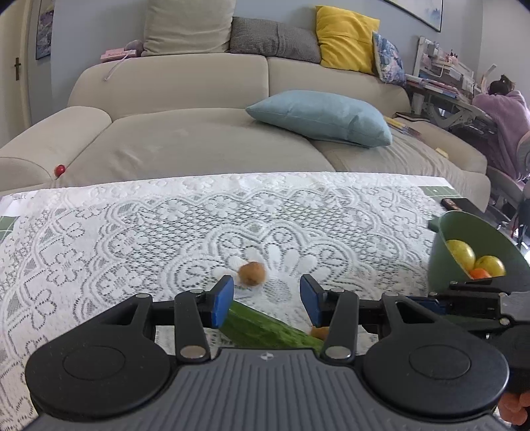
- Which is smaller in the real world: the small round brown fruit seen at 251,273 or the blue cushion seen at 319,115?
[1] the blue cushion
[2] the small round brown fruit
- [2]
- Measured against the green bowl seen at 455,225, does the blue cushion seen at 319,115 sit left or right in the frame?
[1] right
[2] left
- [2]
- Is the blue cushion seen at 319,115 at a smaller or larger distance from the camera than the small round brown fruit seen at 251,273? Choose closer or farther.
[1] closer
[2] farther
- [2]
